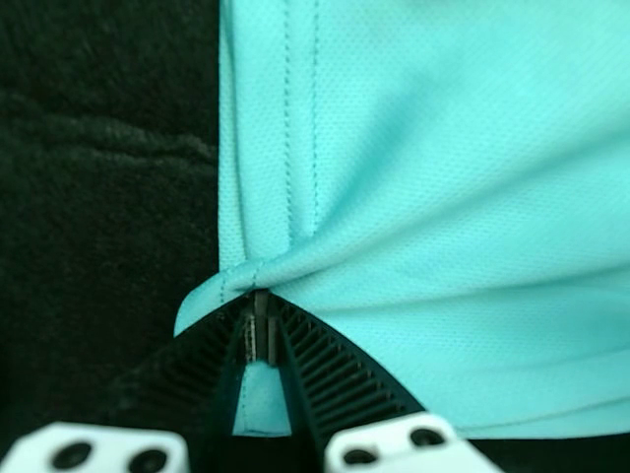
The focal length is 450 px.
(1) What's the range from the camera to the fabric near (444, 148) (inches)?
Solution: 4.5 in
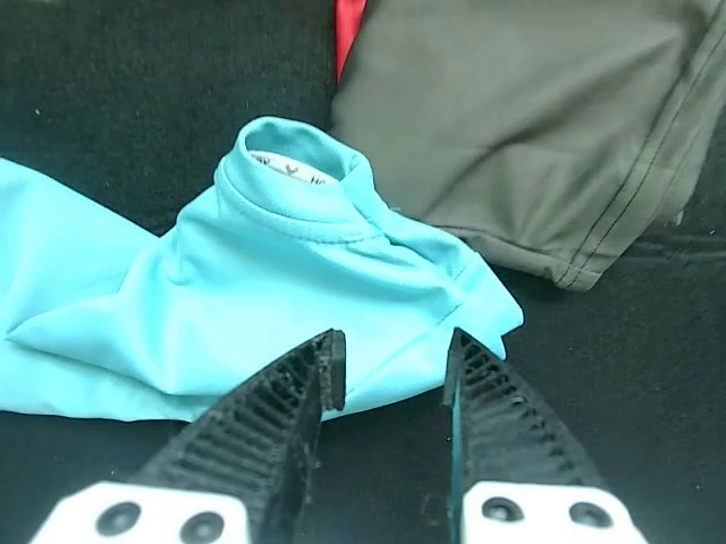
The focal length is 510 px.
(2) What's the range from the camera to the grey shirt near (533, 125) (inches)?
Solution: 9.0 in
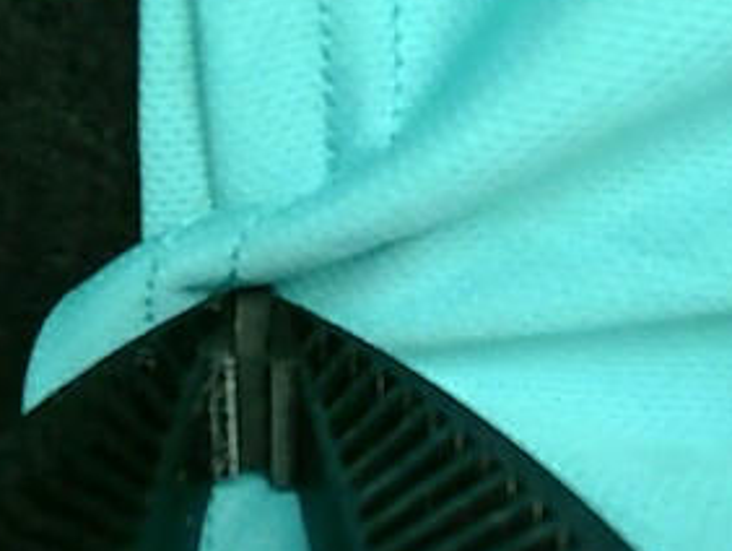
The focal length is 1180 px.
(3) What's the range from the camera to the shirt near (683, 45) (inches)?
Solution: 4.6 in
